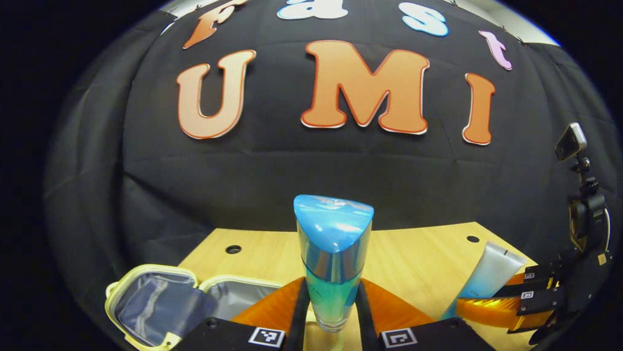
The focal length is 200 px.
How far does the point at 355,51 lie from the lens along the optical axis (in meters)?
0.429

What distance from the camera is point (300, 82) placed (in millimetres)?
477

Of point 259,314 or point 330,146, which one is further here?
point 330,146

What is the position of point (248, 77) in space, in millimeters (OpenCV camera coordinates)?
(-187, -319, 476)

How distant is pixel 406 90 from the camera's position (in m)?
0.463

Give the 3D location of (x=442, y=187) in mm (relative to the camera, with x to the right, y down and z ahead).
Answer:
(456, 36, 574)

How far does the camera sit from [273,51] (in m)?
0.443

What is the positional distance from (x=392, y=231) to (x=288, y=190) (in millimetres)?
412

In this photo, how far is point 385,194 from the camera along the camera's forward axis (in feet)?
1.931

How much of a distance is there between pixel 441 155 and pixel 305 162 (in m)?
0.441

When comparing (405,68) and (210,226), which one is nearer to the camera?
(405,68)

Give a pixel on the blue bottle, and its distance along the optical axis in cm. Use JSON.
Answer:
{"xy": [332, 258], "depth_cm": 8.0}

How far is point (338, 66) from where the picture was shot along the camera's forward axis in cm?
44.9

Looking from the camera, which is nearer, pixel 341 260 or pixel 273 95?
pixel 341 260

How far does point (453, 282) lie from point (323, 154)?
0.553 metres

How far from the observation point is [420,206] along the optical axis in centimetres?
60.0

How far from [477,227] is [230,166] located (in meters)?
1.005

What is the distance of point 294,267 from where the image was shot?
0.502 meters
